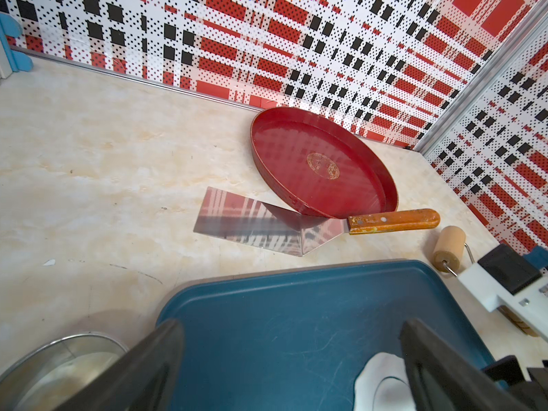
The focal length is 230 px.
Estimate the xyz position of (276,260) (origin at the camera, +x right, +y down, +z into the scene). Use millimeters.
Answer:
(4, 60, 273)

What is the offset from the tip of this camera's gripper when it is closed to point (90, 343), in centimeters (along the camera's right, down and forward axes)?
(-12.6, 3.5, 6.5)

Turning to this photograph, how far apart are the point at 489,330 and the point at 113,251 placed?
488 mm

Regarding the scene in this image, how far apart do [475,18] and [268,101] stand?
51.0cm

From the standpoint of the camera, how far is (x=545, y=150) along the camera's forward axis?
494 millimetres

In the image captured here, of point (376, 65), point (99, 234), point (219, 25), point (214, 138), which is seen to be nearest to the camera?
point (99, 234)

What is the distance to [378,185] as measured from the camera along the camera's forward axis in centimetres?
46.3

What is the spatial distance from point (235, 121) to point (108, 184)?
9.40 inches

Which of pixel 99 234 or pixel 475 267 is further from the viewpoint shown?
pixel 99 234

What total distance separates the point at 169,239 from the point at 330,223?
19.6 cm

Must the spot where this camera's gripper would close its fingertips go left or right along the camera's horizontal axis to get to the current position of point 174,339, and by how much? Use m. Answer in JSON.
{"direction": "left", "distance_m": 0.049}

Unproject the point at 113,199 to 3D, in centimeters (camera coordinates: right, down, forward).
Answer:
(-16.6, -0.6, 25.3)

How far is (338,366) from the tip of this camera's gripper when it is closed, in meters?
0.158

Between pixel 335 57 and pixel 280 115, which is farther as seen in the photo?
pixel 335 57

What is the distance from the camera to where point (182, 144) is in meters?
0.343

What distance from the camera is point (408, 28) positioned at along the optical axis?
48.9 centimetres

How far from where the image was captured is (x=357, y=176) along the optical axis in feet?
1.510

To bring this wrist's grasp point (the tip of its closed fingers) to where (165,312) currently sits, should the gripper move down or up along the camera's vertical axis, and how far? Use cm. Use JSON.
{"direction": "down", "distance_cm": 3.1}

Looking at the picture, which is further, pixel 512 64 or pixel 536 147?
pixel 512 64

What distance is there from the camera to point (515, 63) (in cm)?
54.8

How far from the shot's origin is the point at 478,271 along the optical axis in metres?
0.178

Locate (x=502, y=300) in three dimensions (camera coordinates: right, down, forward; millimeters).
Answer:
(173, 67, 163)

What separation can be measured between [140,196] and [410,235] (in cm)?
41.9

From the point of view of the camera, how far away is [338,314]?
24.7cm

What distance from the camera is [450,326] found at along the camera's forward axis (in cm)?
29.2

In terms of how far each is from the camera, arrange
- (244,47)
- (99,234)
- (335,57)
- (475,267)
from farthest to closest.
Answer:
(335,57) > (244,47) > (99,234) > (475,267)

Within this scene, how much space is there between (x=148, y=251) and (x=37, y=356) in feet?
0.324
